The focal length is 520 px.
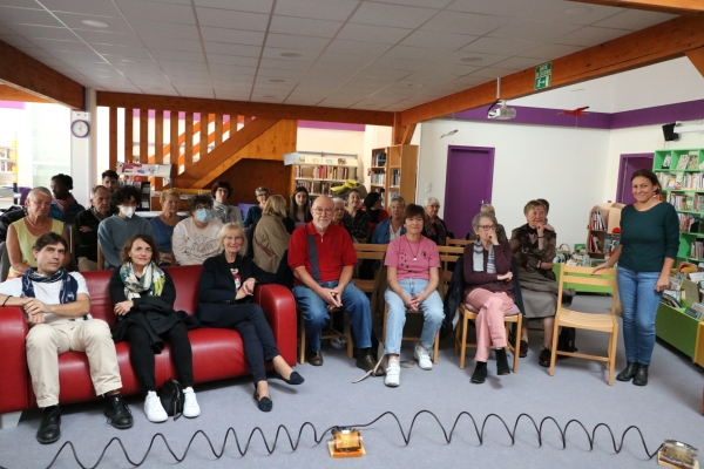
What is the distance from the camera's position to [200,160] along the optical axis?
9.98 metres

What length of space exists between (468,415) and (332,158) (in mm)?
8943

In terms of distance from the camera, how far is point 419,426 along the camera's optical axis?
3.05 meters

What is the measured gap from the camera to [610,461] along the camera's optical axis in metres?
2.76

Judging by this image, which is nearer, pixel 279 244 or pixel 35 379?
pixel 35 379

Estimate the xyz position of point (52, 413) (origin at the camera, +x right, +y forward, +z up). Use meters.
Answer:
(-1.60, 2.80, -0.95)

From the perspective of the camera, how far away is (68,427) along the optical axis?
287 centimetres

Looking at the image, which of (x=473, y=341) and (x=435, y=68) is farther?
(x=435, y=68)

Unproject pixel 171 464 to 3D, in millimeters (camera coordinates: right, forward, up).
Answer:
(-866, 2521, -1109)

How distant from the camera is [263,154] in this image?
10.5m

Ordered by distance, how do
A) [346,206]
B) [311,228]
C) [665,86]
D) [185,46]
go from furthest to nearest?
[665,86], [346,206], [185,46], [311,228]

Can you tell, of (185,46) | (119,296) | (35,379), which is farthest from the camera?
(185,46)

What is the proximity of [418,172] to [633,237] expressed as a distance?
5.21m

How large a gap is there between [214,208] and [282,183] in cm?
577

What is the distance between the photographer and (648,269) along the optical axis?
3785 millimetres

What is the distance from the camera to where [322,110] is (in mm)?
8961

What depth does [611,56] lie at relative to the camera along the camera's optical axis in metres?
4.40

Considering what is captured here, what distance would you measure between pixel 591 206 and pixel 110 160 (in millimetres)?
8568

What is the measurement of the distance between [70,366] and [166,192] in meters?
2.15

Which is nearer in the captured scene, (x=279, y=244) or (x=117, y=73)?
(x=279, y=244)

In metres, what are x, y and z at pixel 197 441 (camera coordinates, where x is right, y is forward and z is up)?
(-0.81, 2.76, -1.09)

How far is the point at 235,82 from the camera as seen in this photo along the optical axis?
7.03 m

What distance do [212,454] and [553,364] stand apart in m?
2.62
